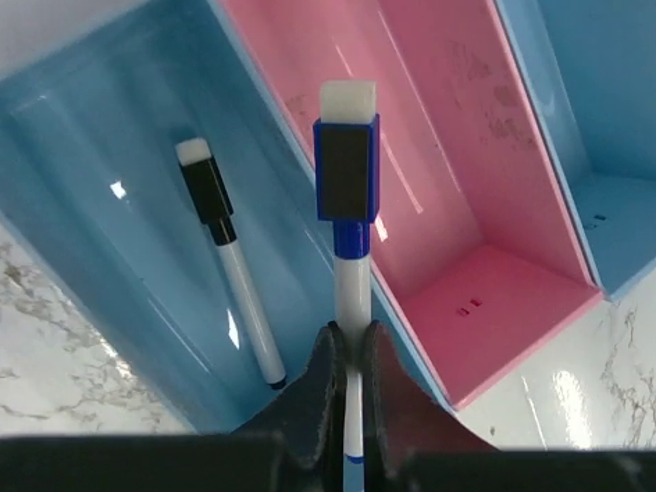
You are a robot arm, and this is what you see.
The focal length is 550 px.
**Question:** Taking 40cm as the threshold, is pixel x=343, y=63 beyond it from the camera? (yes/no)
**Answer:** no

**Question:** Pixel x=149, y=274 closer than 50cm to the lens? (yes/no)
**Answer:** yes

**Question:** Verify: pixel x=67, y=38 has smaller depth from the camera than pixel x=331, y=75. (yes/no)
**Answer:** yes

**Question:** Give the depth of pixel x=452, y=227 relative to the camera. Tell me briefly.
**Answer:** 25.8cm from the camera.

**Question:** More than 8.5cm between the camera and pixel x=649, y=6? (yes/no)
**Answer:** yes

